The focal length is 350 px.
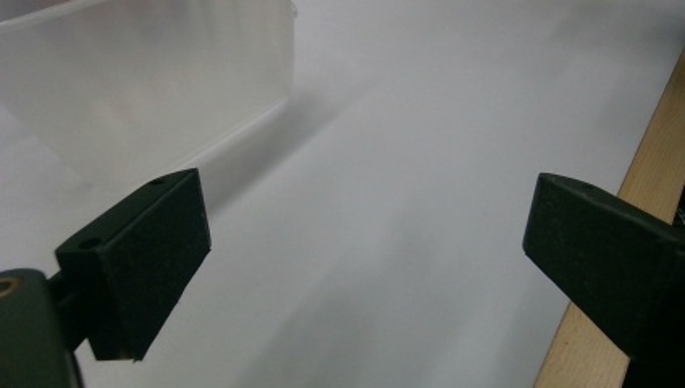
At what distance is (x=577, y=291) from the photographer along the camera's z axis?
0.078 m

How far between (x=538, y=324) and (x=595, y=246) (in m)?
0.091

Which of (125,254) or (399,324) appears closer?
(125,254)

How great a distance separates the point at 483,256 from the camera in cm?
16.5

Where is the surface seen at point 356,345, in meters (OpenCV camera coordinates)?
(0.005, 0.060, 0.140)

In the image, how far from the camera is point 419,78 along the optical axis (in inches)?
9.75

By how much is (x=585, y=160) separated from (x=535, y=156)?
29 millimetres

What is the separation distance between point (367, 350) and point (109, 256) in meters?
0.105

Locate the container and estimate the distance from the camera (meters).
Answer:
(146, 97), 0.150 meters

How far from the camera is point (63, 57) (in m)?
0.119

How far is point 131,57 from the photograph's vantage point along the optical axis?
0.135 meters

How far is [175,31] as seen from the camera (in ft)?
0.463

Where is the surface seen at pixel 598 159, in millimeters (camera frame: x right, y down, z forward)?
(151, -21, 206)

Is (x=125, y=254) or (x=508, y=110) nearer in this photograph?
(x=125, y=254)

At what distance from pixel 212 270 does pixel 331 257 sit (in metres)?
0.054

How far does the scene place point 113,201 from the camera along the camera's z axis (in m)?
0.177

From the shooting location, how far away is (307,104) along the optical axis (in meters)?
0.227

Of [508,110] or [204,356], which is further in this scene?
[508,110]
